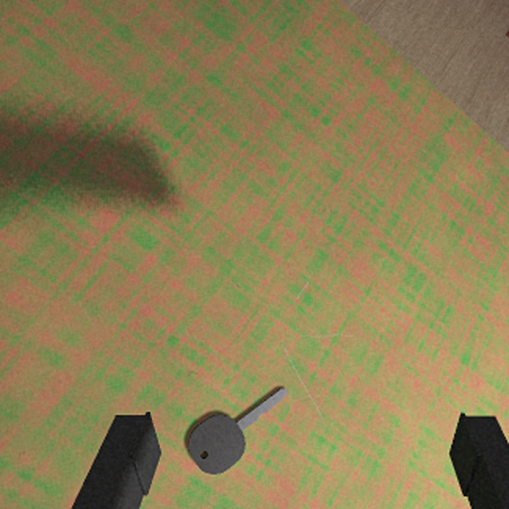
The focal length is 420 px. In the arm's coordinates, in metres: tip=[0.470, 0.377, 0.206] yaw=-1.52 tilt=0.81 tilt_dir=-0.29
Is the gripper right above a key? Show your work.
Key: at (224, 437)
Spot straight below the gripper: (238, 404)
Error right in the image ≈ -0.008 m
Error up in the image ≈ -0.017 m
Image right, in the arm's axes = (cos(yaw), sin(yaw)) = (cos(-1.52), sin(-1.52)) = (0.051, -0.999)
Image up, in the arm's axes = (-sin(yaw), cos(yaw)) = (0.999, 0.051)
Move = error right × image right + error up × image up = -0.008 × (0.051, -0.999) + (-0.017) × (0.999, 0.051) = (-0.017, 0.007) m
Goal = tip + move = (0.470, 0.377) + (-0.017, 0.007) = (0.453, 0.384) m
Length of the move = √((-0.017)² + 0.007²) = 0.018 m
Lined up (within 0.02 m)? 0.018 < 0.02, so yes
